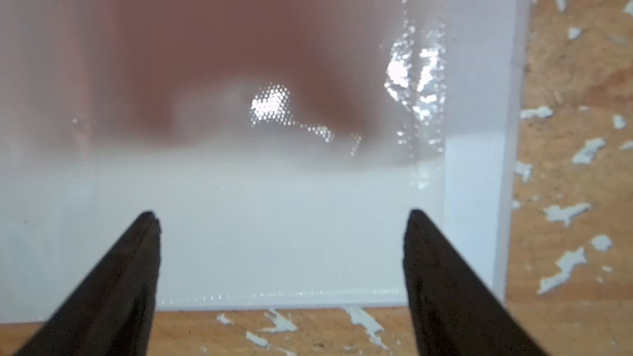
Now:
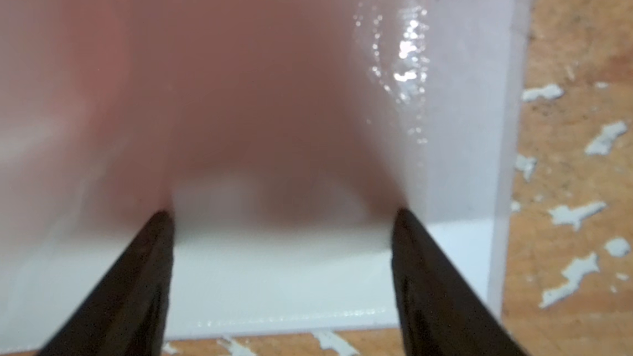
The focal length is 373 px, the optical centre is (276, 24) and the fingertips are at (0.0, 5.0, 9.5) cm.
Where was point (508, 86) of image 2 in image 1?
[509, 107]
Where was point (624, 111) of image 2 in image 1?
[603, 129]
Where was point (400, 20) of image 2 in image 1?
[424, 57]
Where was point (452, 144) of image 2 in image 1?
[465, 152]
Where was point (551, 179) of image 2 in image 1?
[545, 183]
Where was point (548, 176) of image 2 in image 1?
[542, 180]
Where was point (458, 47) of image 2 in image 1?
[470, 76]
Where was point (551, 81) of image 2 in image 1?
[543, 104]
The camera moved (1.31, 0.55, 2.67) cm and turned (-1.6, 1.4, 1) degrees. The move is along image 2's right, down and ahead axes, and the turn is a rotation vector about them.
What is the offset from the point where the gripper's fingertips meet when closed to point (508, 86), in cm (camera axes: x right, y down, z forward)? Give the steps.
In image 1: (509, 107)
Lens distortion: small
With the camera's turn undone = (509, 107) rotated by (1.6, -1.4, -1) degrees = (497, 91)
Disparity in x = 497 - 508 = -11 px
Pixels from centre = 497 - 276 = 221 px
Depth = (focal length * move right - pixels from centre * move ahead) / disparity = (373 * 1.31 - 221 * 2.67) / (-11) = (488.63 - 590.07) / (-11) = -101.44 / (-11) = 9.2 cm
Right of the camera = (x - centre x) * depth / focal length = (508 - 276) * 9.2 / 373 = 5.7 cm
Down from the camera = (y - centre y) * depth / focal length = (86 - 24) * 9.2 / 373 = 1.5 cm
From the fingertips = (right, down, depth) - fingertips = (5.7, 1.5, 9.2) - (0.0, 5.0, 9.5) = (5.7, -3.5, -0.3) cm
Between the fingers? no
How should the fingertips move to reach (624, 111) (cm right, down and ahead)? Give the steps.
In image 1: (603, 129)
Lens distortion: small
With the camera's turn undone = (603, 129) rotated by (1.6, -1.4, -1) degrees = (587, 110)
Disparity in x = 587 - 624 = -37 px
Pixels from centre = 587 - 276 = 311 px
Depth = (focal length * move right - pixels from centre * move ahead) / disparity = (373 * 1.31 - 311 * 2.67) / (-37) = (488.63 - 830.37) / (-37) = -341.74 / (-37) = 9.2 cm
Right of the camera: about 8.7 cm
Down from the camera: about 2.0 cm
From the fingertips = (right, down, depth) - fingertips = (8.7, 2.0, 9.2) - (0.0, 5.0, 9.5) = (8.7, -3.0, -0.3) cm
Between the fingers? no
